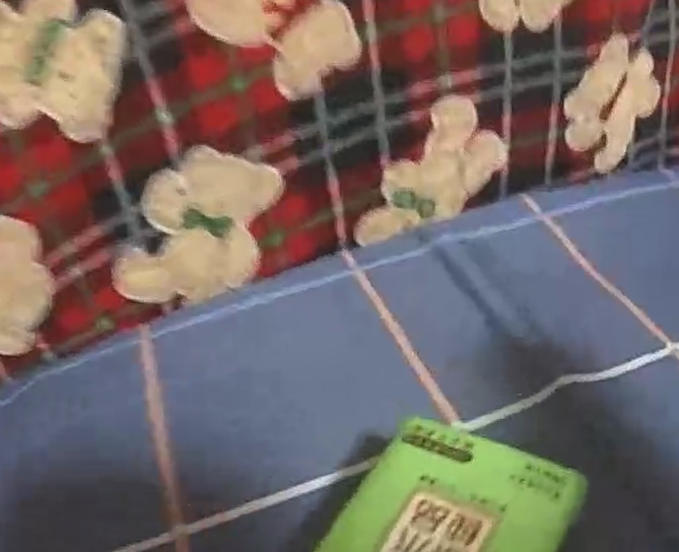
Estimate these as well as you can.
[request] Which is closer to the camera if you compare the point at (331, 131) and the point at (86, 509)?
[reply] The point at (86, 509).
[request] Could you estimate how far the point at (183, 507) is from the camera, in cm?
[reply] About 17 cm.
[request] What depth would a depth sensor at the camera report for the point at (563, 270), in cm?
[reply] About 24 cm.
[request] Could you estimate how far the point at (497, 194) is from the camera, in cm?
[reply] About 29 cm.
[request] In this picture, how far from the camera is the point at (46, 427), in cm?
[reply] About 21 cm.
